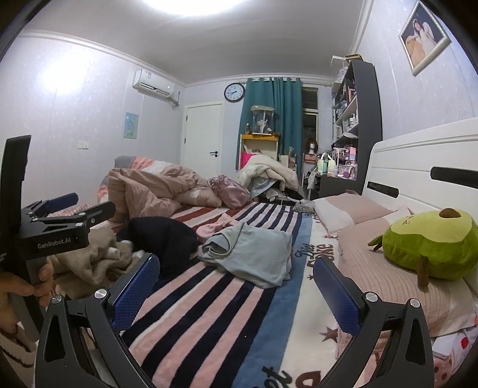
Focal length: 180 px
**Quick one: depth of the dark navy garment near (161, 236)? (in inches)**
The camera is 20.2 inches from the dark navy garment near (161, 236).

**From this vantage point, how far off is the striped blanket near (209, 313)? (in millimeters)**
Approximately 356 millimeters.

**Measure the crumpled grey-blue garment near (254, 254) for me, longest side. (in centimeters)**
About 28.5 centimeters, I think.

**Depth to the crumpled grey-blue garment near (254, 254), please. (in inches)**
Around 20.6 inches.

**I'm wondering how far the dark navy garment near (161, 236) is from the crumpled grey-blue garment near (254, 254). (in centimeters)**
The distance is about 28.0 centimeters.

